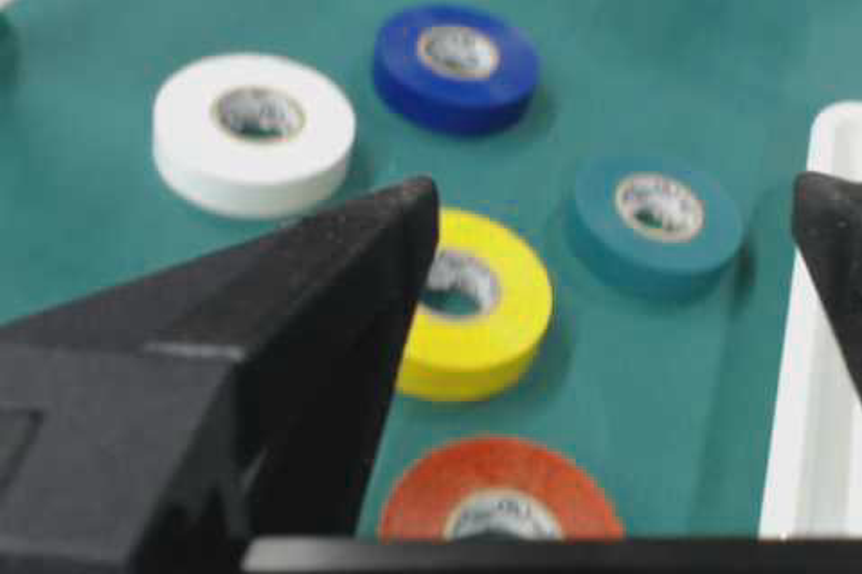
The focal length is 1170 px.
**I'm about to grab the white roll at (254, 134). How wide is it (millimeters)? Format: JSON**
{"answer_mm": 74}

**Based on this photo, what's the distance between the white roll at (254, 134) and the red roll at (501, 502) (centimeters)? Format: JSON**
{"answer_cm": 19.8}

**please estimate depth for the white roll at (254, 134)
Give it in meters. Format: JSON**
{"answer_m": 0.478}

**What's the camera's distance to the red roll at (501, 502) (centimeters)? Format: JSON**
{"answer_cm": 35.8}

